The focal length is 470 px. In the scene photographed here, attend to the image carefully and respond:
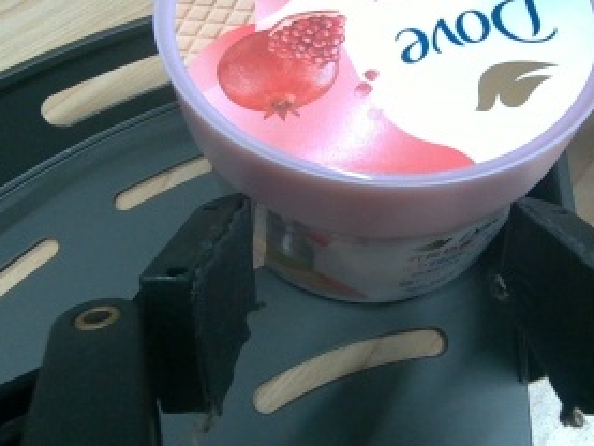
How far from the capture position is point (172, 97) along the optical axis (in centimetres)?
17.1

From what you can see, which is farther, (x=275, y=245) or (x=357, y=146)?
(x=275, y=245)

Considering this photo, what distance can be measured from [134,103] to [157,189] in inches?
1.26

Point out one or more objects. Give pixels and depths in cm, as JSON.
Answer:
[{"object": "tray", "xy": [20, 269], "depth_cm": 15.2}, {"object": "upright tub", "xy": [387, 95], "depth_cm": 7.7}]

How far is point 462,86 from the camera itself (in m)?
0.077

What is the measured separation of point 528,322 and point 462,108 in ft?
0.148

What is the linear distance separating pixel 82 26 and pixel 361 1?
0.510ft

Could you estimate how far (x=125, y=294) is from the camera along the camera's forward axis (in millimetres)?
146

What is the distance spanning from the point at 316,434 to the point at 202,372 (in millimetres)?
64

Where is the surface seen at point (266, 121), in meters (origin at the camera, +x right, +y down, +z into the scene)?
(-0.005, -0.018, 0.084)

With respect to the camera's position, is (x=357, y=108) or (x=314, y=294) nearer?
(x=357, y=108)

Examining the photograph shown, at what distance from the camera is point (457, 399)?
0.125m

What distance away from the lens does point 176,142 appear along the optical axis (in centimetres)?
16.8

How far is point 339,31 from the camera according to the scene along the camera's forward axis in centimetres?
9.1

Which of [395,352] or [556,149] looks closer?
[556,149]

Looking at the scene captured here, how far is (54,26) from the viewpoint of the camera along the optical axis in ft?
0.670

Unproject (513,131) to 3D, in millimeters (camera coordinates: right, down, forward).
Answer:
(36, -15, 74)

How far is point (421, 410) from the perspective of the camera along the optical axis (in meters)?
0.124
